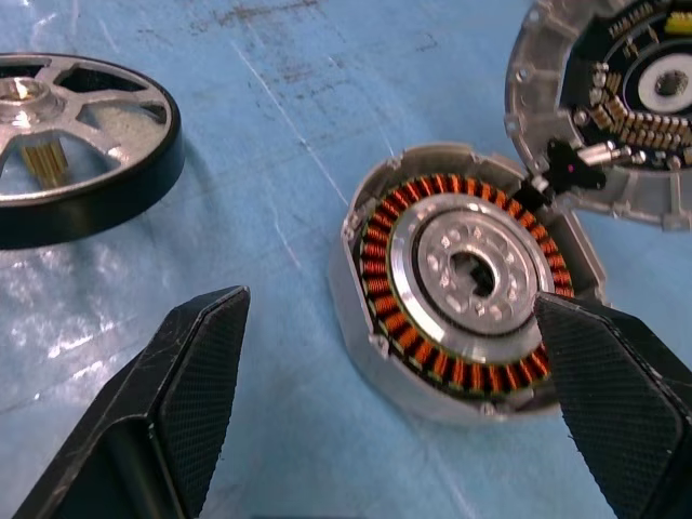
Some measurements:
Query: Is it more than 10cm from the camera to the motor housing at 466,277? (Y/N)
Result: Y
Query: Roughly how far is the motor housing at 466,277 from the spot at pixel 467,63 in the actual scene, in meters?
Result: Around 0.166m, point to point.
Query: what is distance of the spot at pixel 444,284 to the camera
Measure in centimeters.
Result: Roughly 13.5cm.
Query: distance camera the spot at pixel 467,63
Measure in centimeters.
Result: The spot at pixel 467,63 sits about 24.9cm away.
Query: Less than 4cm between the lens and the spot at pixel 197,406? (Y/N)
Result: N
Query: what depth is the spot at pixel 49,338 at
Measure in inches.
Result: That's 4.9in.
